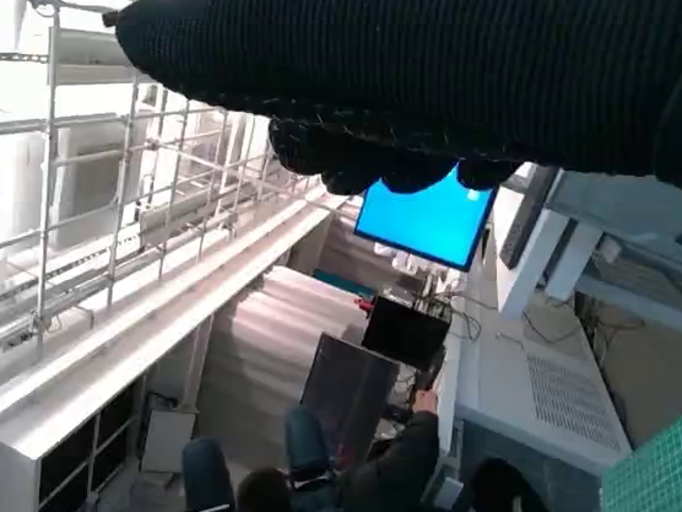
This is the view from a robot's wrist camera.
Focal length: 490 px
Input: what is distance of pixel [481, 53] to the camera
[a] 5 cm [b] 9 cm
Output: a
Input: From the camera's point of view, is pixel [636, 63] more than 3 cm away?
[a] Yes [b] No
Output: a
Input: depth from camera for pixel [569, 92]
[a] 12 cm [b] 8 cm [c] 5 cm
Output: c
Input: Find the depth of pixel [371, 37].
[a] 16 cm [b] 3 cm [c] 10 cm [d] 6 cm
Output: d
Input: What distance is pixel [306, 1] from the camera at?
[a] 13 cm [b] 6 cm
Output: b
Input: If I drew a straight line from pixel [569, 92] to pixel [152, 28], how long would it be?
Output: 6 cm
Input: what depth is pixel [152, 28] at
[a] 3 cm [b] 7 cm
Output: b
